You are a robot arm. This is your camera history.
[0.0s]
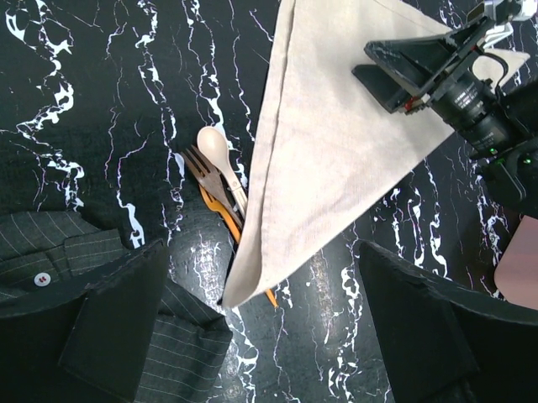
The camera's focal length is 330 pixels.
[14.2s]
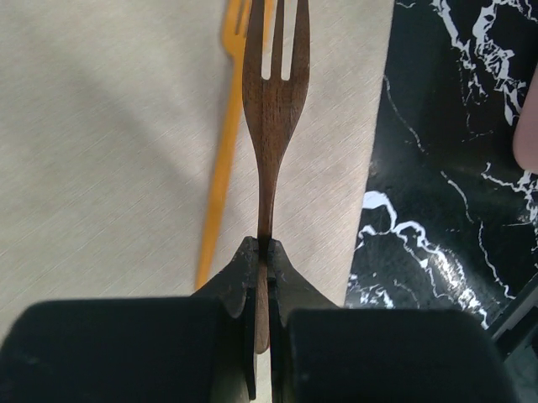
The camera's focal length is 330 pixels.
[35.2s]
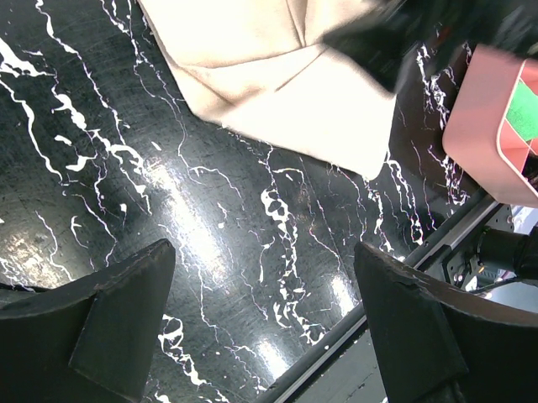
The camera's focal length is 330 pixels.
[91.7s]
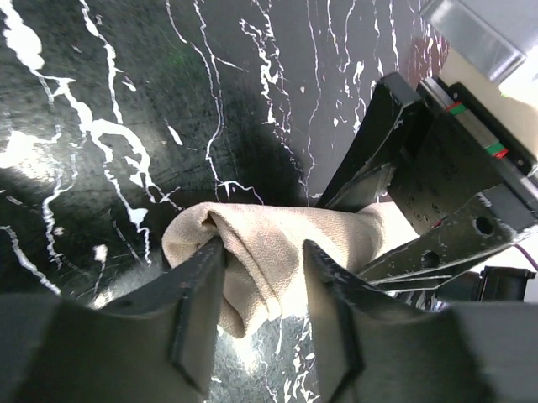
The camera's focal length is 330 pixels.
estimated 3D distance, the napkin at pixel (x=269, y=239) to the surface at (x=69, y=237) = 8 cm
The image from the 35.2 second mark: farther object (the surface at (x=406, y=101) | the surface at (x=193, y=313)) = the surface at (x=406, y=101)
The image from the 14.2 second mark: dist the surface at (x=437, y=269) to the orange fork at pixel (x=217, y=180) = 18 cm
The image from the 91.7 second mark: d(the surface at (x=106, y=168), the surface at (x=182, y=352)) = 9 cm
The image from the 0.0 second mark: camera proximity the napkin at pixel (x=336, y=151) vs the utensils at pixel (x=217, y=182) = the utensils
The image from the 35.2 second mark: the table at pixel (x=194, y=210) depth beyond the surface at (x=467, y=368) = 24 cm
